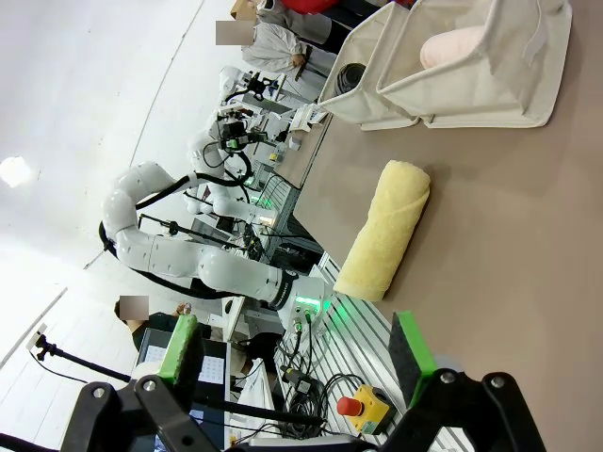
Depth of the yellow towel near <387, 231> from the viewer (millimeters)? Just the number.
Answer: 482
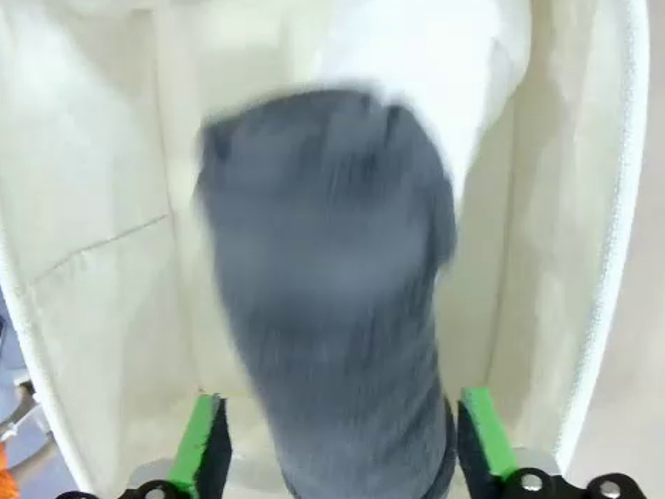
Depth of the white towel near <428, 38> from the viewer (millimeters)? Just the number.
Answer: 151
